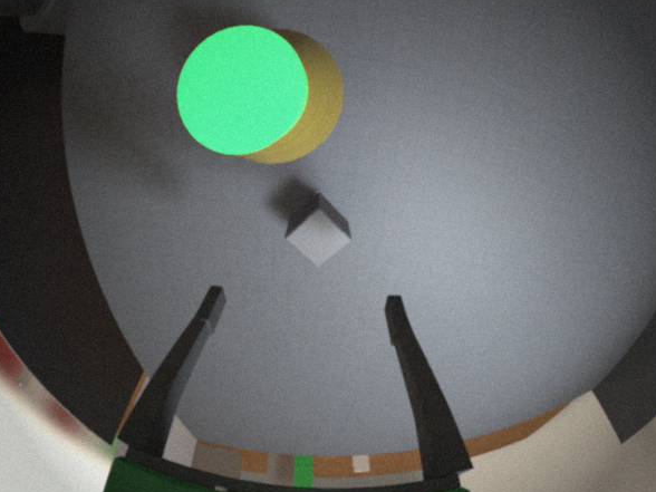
Question: Who's closer to the camera, the block at pixel (x=318, y=230) or the bottle at pixel (x=260, y=94)?
Answer: The bottle, I think.

Question: closer to camera: the spot at (x=475, y=430) or the spot at (x=180, y=34)?
Answer: The closer one is the spot at (x=180, y=34).

Question: Compare the depth of the spot at (x=420, y=195) and the spot at (x=71, y=218); which is closer to the camera?
Answer: The spot at (x=420, y=195) sits closer.

